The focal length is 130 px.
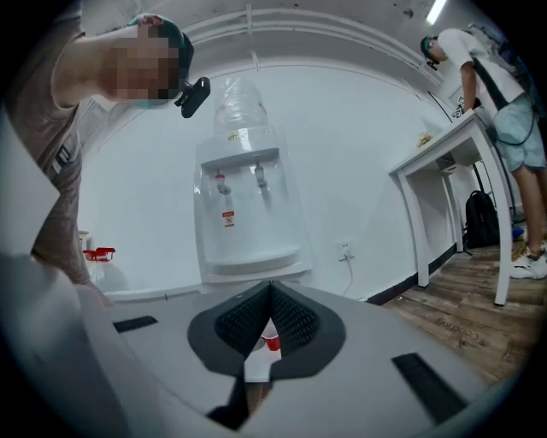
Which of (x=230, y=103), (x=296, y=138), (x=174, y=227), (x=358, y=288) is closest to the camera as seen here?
(x=230, y=103)

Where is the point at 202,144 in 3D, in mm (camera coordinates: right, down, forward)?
(-244, -250, 370)

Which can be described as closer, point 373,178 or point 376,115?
point 373,178

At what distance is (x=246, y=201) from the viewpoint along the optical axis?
367mm

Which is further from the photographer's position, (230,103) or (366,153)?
(366,153)

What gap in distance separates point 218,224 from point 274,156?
0.262 m

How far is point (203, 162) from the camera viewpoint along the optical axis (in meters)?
0.356

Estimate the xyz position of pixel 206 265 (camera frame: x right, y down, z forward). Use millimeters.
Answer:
(-179, 126, 307)

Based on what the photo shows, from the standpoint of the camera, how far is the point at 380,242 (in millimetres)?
587

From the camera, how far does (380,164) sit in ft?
2.193

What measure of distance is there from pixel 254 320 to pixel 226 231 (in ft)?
0.992

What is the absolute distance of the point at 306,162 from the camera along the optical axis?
26.29 inches

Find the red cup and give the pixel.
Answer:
(273,344)

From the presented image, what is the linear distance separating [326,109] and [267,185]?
889mm

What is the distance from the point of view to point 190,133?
2.334ft

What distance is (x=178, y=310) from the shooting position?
0.148ft

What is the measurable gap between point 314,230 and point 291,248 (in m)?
0.319

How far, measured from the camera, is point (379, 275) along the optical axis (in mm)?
556
